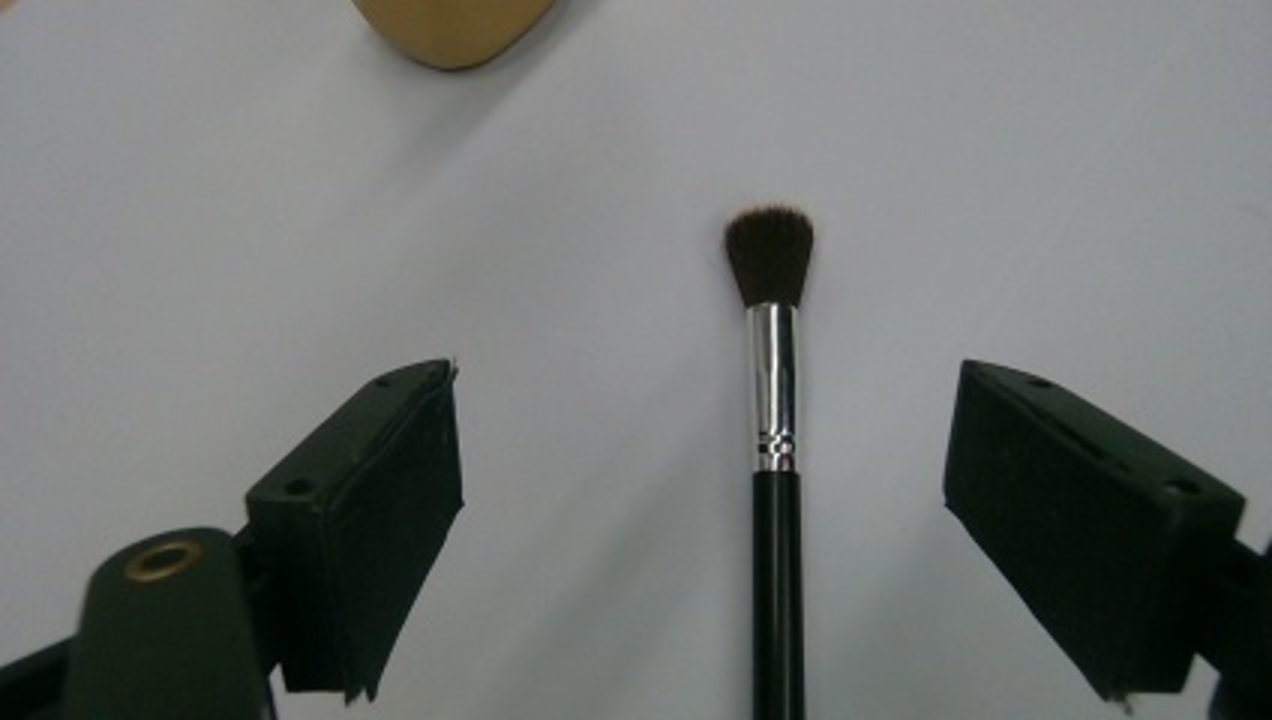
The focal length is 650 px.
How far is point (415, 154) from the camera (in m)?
0.223
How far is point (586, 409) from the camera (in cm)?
18.3
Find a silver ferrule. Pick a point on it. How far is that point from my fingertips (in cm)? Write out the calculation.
Where the fingertips would meet: at (692, 403), depth ≈ 11.4 cm
Silver ferrule: at (769, 316), depth ≈ 17.5 cm
Ahead = object depth - fingertip depth = 17.5 - 11.4 = 6.1 cm
Right of the fingertips ≈ 2.6 cm
Down from the fingertips ≈ -1.9 cm
Total distance = √(ahead² + right² + down²) = √(6.1² + 2.6² + (-1.9)²) = 6.9 cm
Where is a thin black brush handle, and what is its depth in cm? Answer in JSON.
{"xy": [778, 574], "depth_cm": 15.3}
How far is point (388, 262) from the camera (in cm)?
20.8
